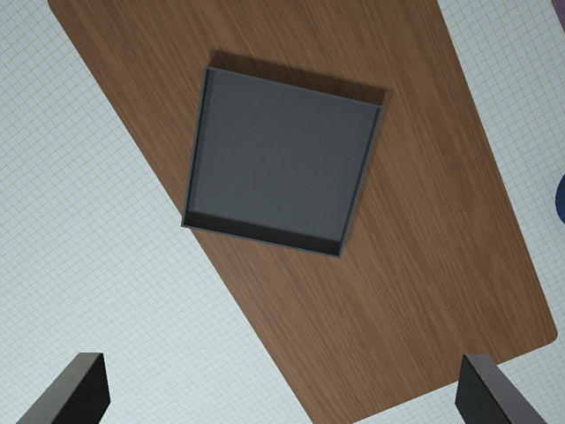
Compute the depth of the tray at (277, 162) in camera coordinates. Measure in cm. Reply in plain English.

The camera is 39.4 centimetres from the tray at (277, 162).

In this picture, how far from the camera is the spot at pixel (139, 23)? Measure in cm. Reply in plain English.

35.9 centimetres from the camera.

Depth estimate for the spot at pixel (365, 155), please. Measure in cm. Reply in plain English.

38.7 centimetres or so.

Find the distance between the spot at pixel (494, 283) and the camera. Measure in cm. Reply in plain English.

Maybe 43.6 centimetres.

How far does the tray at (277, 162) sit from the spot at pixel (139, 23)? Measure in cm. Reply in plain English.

17.9 centimetres

